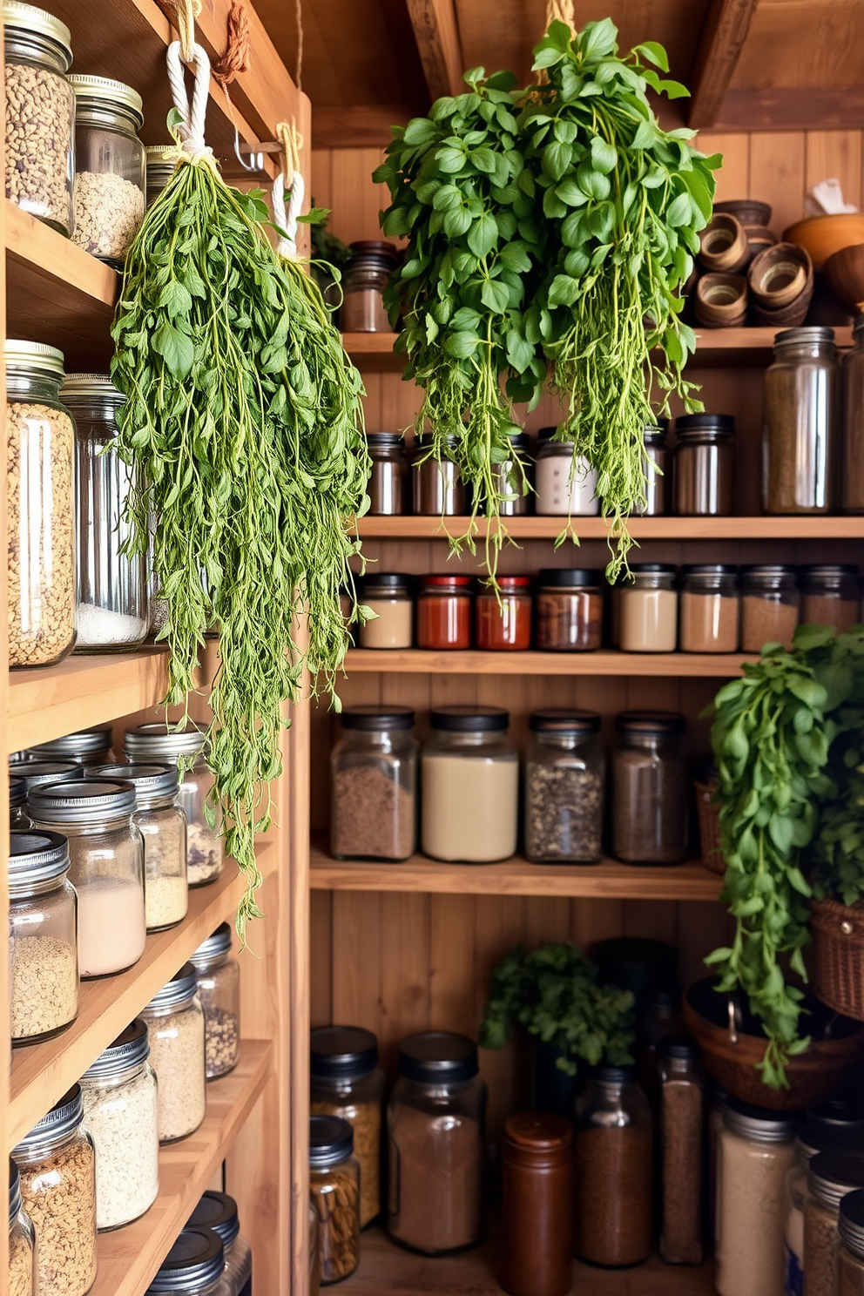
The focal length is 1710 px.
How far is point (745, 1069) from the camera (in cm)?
186.7
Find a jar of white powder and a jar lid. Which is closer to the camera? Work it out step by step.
Jar of white powder: pixel (122, 1129), depth: about 119.1 cm
Jar lid: pixel (438, 1057), depth: about 206.7 cm
Comparison: 119.1 < 206.7
Closer to the camera: jar of white powder
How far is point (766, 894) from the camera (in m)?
1.700
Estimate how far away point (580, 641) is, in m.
2.062
